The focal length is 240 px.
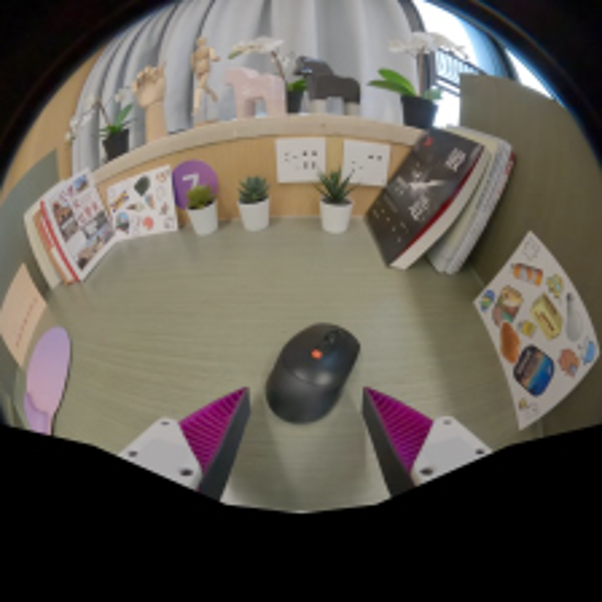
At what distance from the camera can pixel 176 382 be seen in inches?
8.26

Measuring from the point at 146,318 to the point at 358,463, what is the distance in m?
0.307

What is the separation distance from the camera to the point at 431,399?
19.2 cm

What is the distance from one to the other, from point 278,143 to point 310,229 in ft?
0.570

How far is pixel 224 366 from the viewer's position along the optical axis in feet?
0.742

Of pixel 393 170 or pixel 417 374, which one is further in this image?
pixel 393 170

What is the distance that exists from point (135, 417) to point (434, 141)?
0.567 m

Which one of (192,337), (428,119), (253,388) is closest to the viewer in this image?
(253,388)

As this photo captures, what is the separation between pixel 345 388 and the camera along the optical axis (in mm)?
209

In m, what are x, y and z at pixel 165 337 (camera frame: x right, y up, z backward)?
(-0.167, -0.045, -0.251)

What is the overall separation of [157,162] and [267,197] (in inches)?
10.39

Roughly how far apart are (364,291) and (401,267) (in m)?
0.085

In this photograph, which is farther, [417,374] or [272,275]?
[272,275]

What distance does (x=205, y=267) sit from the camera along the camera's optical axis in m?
0.346

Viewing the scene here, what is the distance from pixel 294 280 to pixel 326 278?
4.5 centimetres

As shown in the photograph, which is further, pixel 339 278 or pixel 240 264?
pixel 240 264

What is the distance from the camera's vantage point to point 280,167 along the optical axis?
38.1 cm

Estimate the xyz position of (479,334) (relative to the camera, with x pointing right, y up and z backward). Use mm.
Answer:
(236, -46, -242)

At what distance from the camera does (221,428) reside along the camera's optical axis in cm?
10.2

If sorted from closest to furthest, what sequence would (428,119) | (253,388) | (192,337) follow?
(253,388)
(192,337)
(428,119)

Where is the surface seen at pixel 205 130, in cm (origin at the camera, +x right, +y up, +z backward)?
(-17.8, 31.5, -32.1)

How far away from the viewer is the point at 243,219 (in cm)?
40.8

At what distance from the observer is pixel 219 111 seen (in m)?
0.547
